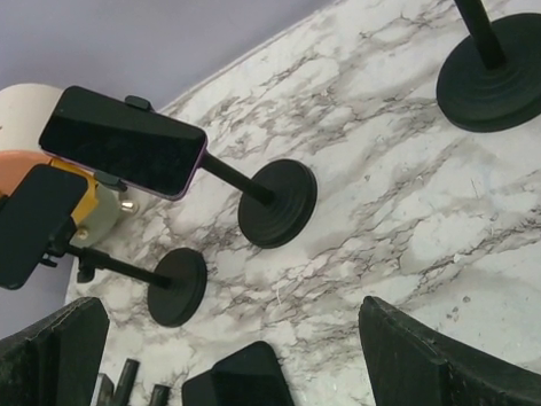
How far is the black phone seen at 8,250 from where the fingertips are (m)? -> 0.381 metres
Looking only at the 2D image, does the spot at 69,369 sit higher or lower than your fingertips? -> Lower
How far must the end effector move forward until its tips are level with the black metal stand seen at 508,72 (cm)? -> 28.0 centimetres
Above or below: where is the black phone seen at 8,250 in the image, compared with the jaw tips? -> Above
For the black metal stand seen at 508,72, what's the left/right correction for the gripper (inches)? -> Right: 9.1 inches
